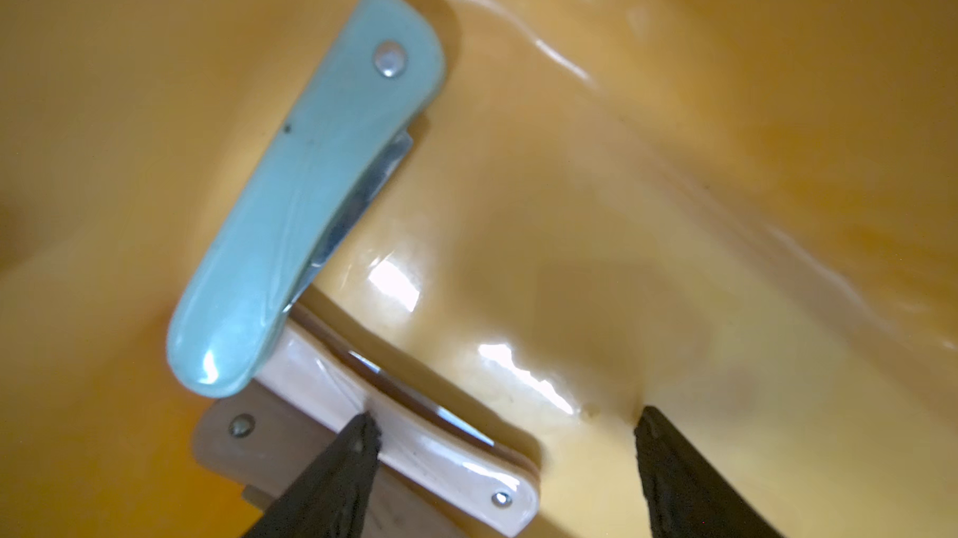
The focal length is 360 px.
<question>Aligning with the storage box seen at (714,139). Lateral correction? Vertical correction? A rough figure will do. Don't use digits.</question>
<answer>right by two inches / up by three inches</answer>
